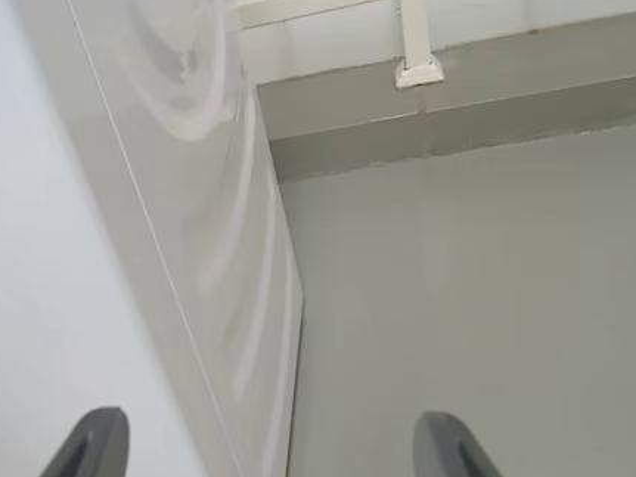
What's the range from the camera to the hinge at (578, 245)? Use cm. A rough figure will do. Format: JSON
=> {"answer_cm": null}
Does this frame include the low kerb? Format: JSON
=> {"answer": true}
